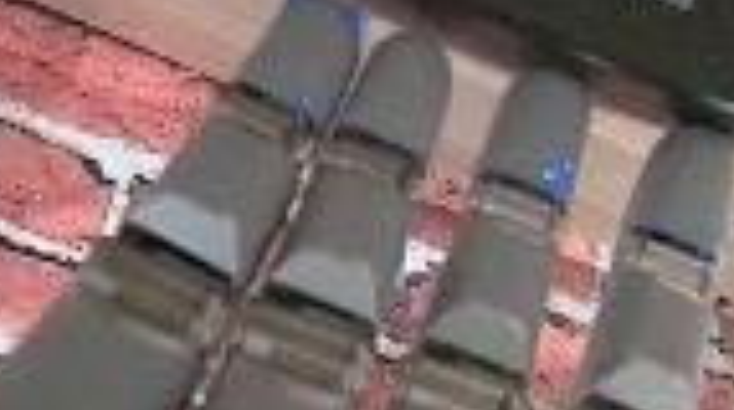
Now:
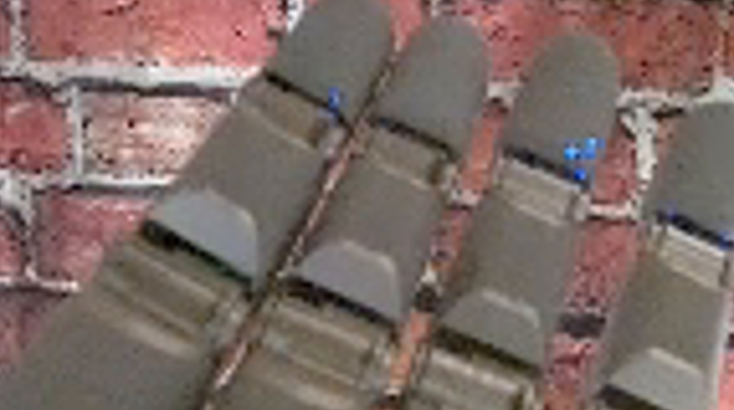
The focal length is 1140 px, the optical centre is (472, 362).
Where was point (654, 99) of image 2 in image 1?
out of view
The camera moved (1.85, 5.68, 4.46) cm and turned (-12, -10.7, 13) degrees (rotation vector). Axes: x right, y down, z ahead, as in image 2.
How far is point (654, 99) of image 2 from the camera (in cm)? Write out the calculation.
Same point in image 1: out of view, so can't triangulate
Depth ~ 74.2 cm
